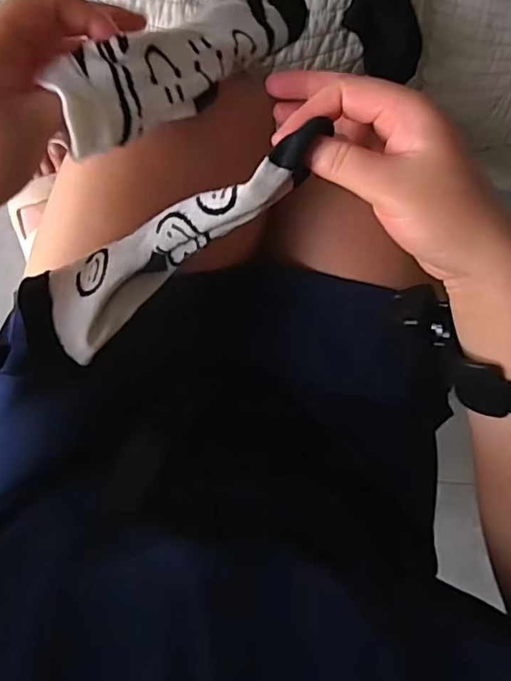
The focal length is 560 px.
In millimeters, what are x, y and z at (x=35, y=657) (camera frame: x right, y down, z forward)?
(-83, 117, 218)

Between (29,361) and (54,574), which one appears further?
(29,361)

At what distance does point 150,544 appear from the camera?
0.271 metres

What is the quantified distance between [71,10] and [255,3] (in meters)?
0.142

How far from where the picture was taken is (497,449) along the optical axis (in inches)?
13.13

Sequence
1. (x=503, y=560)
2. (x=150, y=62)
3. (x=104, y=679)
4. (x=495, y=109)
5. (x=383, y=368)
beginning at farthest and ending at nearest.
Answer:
1. (x=495, y=109)
2. (x=383, y=368)
3. (x=503, y=560)
4. (x=150, y=62)
5. (x=104, y=679)

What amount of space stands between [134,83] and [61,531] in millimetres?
241

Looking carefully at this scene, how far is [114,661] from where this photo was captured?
219mm

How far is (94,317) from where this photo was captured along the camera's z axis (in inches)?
12.62

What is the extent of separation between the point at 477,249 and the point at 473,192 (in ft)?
0.092

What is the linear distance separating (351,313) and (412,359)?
5.2 cm

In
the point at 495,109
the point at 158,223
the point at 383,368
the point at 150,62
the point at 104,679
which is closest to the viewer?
the point at 104,679

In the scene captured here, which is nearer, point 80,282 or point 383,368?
point 80,282

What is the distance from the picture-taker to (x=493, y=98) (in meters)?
0.457

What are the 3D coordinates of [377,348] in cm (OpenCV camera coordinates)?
(8.7, 0.3, 41.0)

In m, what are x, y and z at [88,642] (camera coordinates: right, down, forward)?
(-0.064, 0.113, 0.223)

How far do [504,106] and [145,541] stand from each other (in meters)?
0.437

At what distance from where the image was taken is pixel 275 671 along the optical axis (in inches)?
9.29

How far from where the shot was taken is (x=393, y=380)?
15.97 inches

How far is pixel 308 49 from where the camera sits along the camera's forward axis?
416 millimetres

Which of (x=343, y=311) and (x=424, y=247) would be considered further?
(x=343, y=311)

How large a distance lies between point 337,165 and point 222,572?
0.672 feet

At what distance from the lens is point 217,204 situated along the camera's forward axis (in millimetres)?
304
